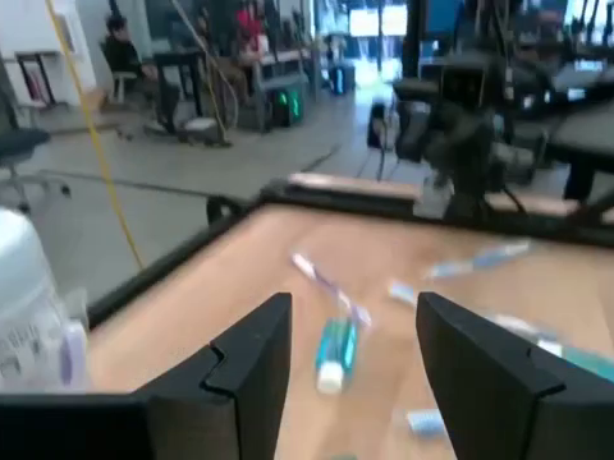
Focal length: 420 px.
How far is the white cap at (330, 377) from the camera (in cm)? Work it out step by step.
Physical size ≈ 3.0 cm
Edge pixels: (330, 362), (330, 394)
Size in pixels = 394 - 362 = 32 px
Distance = focal length × physical size / size in pixels = 420 × 3.0 / 32 = 39.4 cm
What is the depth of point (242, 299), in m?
0.52
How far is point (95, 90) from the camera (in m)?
5.09
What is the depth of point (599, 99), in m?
1.16
